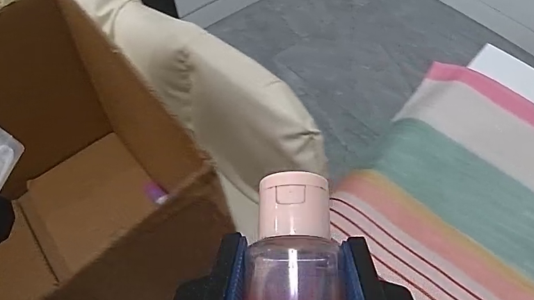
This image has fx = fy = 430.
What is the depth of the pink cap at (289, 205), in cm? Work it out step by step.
Physical size: about 1.9 cm
Edge pixels: (259, 205), (328, 205)
Size in the image = 328 - 259 = 69 px
Distance = focal length * physical size / size in the image = 430 * 1.9 / 69 = 11.8 cm
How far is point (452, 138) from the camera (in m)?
0.416
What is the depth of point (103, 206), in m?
0.429
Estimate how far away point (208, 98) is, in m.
0.420
